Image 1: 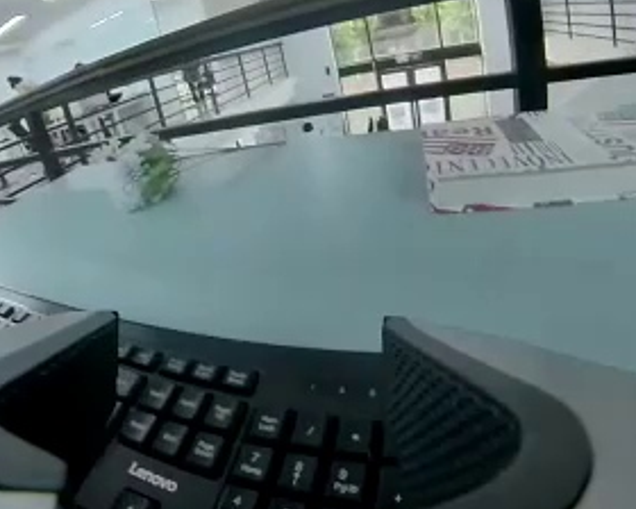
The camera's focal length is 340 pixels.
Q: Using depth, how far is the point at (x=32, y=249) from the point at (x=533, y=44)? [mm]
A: 896
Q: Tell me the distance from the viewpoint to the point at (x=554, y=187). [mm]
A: 285
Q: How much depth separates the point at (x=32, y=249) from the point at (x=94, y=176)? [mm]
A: 256
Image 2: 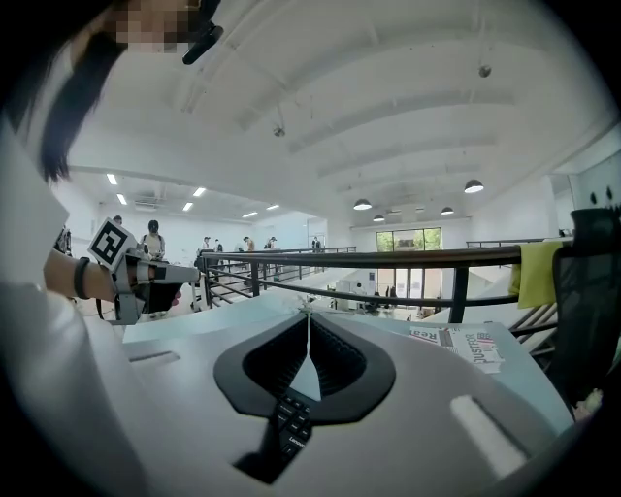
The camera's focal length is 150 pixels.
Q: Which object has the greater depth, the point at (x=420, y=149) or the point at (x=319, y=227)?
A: point at (x=319, y=227)
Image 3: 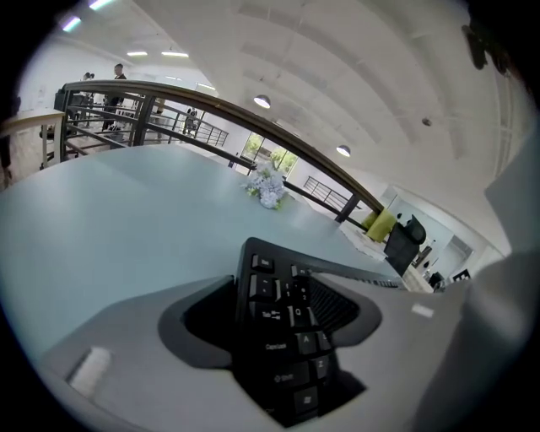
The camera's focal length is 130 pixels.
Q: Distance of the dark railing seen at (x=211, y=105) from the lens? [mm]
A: 450
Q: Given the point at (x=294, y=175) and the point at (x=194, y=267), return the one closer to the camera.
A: point at (x=194, y=267)
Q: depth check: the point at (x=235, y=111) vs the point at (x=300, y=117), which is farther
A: point at (x=300, y=117)
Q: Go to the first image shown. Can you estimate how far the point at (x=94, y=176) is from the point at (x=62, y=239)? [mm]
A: 320
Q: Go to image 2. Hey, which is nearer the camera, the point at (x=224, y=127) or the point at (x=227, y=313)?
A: point at (x=227, y=313)
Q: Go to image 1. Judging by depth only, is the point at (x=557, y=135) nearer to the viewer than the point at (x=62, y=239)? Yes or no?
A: yes
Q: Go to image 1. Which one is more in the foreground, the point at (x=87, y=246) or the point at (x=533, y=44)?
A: point at (x=87, y=246)
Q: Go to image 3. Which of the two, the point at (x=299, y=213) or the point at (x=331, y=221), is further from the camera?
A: point at (x=331, y=221)
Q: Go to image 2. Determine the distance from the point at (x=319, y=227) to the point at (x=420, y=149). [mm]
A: 4365
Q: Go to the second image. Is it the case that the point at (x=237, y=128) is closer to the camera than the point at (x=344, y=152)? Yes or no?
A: yes
